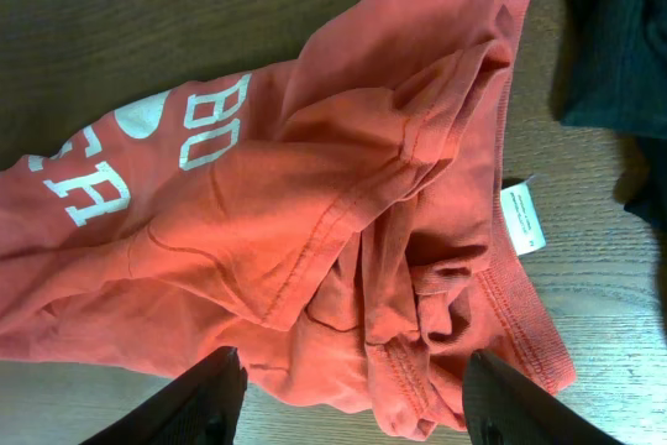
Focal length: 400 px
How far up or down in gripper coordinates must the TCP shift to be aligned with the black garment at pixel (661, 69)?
Up 6.1 cm
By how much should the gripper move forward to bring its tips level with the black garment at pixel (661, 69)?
8.9 cm
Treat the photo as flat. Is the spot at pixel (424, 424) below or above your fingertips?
Below
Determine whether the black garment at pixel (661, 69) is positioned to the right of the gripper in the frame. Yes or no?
Yes
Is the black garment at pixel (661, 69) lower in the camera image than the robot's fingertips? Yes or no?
No
